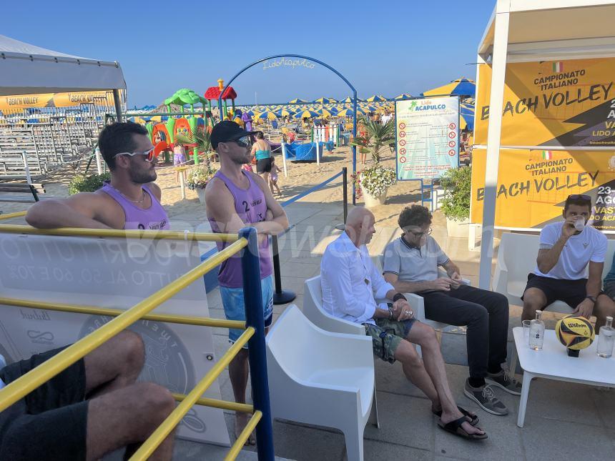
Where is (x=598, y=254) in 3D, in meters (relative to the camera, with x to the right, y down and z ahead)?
(2.25, 0.18, 3.21)

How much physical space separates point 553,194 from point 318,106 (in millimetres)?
28691

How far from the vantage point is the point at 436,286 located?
122 inches

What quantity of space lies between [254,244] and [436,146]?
640 cm

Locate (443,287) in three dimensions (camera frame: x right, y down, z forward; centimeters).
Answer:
(101, 43, 309)

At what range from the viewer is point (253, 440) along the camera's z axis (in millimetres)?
2432

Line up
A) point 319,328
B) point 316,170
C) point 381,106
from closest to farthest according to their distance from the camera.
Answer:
1. point 319,328
2. point 316,170
3. point 381,106

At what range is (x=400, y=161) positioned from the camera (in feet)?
24.6

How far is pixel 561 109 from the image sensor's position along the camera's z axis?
526 centimetres

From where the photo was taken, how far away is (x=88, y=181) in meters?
6.66

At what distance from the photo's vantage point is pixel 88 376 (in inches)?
62.2

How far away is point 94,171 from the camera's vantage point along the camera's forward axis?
16.2m

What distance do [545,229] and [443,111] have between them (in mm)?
4223

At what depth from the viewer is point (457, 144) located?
7125 mm

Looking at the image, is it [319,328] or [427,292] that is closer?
[319,328]

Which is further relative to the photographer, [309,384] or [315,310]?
[315,310]

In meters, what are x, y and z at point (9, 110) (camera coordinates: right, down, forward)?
(-11.31, -4.56, 15.80)

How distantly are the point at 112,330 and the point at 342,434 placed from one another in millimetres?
1964

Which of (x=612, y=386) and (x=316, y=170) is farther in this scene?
(x=316, y=170)

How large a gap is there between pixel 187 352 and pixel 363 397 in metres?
1.03

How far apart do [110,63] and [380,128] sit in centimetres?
658

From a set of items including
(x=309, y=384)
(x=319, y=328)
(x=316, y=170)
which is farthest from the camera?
(x=316, y=170)

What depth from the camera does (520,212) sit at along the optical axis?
18.6 ft
